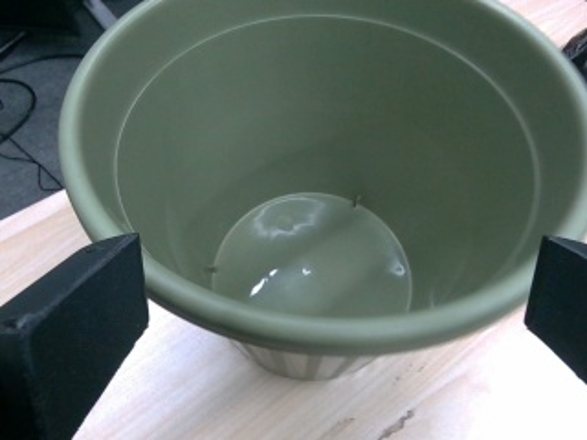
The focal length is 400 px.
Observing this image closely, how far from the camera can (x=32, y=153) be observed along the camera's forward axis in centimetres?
135.5

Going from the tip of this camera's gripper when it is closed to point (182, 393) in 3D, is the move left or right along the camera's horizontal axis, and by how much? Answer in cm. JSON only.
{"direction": "left", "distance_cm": 9.1}

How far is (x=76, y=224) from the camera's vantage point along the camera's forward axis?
0.364 m

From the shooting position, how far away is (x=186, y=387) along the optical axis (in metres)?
0.288

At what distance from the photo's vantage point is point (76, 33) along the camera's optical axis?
5.503ft

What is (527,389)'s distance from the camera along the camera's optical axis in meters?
0.285

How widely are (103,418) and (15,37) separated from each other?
192.0 cm

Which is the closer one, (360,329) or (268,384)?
(360,329)

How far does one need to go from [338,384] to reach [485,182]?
17.4 cm

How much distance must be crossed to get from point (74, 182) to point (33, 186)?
138.2 centimetres

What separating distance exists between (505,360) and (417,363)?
0.067 metres

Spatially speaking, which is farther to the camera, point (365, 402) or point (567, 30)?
point (567, 30)

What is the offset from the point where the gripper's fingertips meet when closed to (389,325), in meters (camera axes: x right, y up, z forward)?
(0.018, -0.025, 0.009)

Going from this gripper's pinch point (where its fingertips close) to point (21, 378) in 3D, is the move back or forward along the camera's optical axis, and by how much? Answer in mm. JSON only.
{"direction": "back", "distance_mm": 60}

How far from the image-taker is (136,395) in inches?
11.24

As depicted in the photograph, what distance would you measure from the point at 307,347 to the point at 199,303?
0.036 meters

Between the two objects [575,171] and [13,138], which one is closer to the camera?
[575,171]

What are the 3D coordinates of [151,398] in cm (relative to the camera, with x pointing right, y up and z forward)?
(-10.1, -12.8, 28.4)

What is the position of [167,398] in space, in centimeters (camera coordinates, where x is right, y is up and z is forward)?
(-9.0, -12.8, 28.4)

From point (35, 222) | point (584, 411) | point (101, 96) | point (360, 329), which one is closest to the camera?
point (360, 329)

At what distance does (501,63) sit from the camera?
0.656ft

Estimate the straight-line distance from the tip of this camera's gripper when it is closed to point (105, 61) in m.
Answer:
0.147

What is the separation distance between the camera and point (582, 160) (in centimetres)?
16.1

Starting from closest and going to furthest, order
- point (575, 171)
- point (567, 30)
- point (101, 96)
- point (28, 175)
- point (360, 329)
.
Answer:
point (360, 329) < point (575, 171) < point (101, 96) < point (567, 30) < point (28, 175)

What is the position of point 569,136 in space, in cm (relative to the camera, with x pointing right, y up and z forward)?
(12.2, 3.7, 17.2)

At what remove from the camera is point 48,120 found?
143.2 cm

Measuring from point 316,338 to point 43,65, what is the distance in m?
1.888
